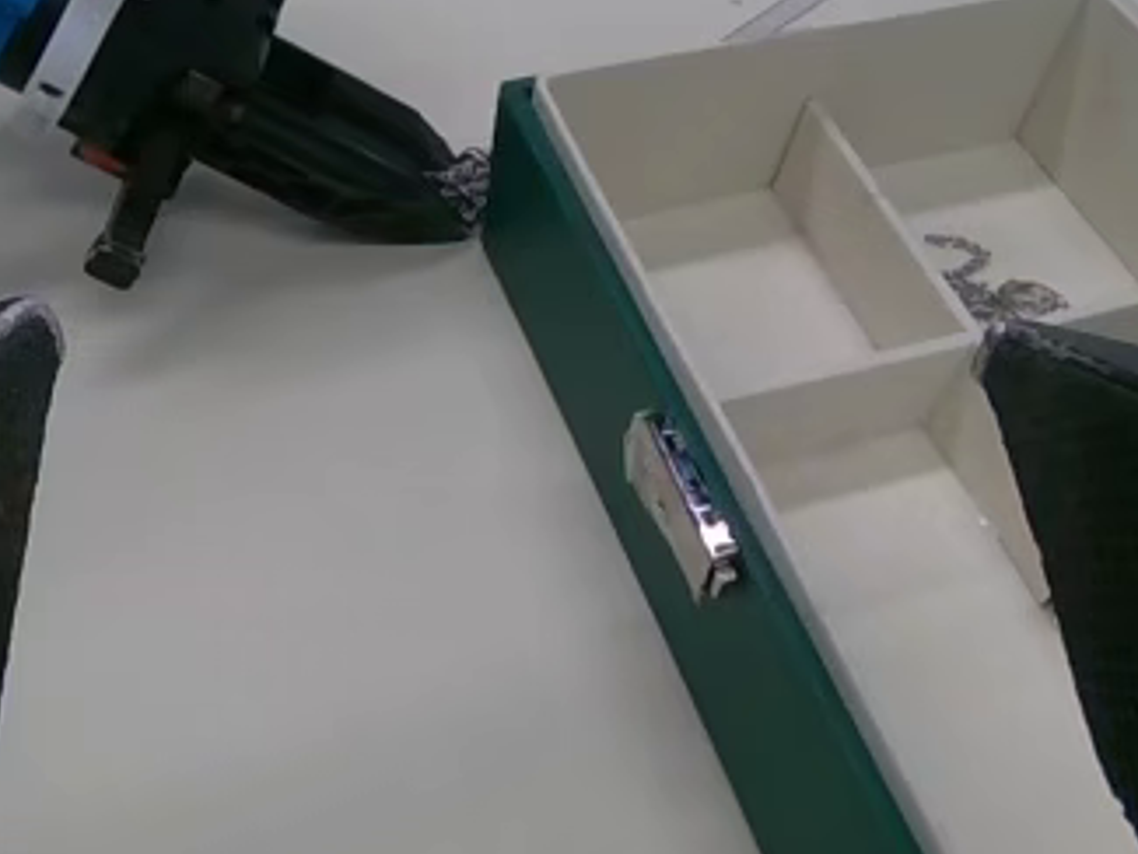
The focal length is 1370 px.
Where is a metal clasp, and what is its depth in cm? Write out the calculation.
Location: (656, 460)
Endpoints: (633, 421), (727, 585)
Size in pixels = √((727 - 633)² + (585 - 421)²) = 189 px
True size ≈ 3.7 cm
Depth = focal length · true size / size in pixels = 1370 · 3.7 / 189 = 26.8 cm
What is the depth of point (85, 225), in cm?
35.1
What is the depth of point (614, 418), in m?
0.293
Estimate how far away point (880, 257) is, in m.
0.323
